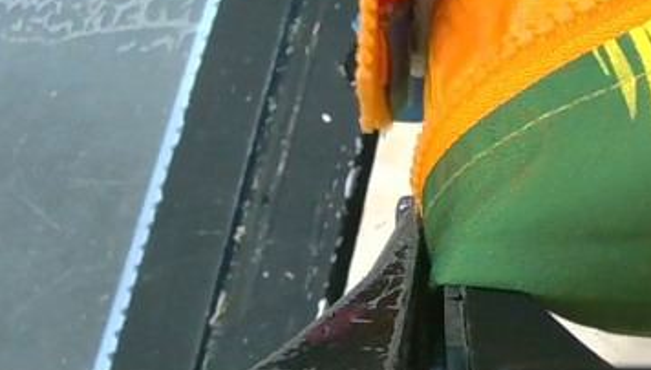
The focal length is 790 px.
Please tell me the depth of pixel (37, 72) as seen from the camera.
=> 53.5 centimeters
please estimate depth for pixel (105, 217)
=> 45.2 centimeters
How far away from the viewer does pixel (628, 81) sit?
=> 9.5 centimeters
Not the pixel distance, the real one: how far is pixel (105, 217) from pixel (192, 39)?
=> 10.8 centimeters
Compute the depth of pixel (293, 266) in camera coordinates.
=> 37.6 centimeters
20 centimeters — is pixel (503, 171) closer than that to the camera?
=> yes
